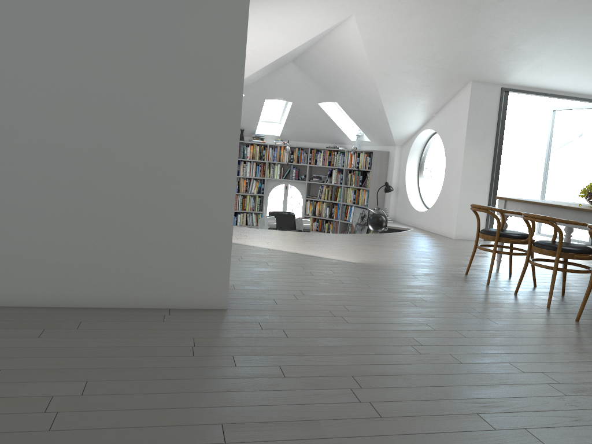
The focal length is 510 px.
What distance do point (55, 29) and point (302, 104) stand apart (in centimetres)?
795

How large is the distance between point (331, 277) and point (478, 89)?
4804 millimetres

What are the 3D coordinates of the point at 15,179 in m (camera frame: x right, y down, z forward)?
(-1.63, -0.16, 2.98)

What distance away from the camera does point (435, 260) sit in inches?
232

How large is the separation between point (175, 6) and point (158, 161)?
94 cm

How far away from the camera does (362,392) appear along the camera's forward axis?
2.27m

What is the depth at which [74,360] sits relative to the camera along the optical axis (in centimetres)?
236

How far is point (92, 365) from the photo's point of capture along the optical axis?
232 centimetres

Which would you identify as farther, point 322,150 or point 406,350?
point 322,150

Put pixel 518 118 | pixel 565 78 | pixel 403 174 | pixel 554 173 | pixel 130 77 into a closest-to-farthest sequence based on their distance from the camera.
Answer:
pixel 130 77 → pixel 565 78 → pixel 403 174 → pixel 518 118 → pixel 554 173

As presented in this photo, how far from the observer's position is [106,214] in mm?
3110

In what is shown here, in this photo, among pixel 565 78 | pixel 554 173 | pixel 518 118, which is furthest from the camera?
pixel 554 173

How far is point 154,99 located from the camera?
3.11m

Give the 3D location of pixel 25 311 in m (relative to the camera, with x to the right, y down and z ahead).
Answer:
(-1.57, 0.61, 2.97)

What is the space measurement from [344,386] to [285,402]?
0.33 meters

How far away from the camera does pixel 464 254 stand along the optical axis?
6572 mm

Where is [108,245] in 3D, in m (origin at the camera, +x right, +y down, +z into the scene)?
(-1.15, 0.24, 3.13)

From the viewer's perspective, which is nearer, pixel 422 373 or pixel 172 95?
pixel 422 373

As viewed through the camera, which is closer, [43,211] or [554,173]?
[43,211]

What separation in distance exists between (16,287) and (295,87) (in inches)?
312

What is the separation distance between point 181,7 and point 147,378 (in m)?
2.13

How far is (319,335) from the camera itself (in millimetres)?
2978

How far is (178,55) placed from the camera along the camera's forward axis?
3.11m
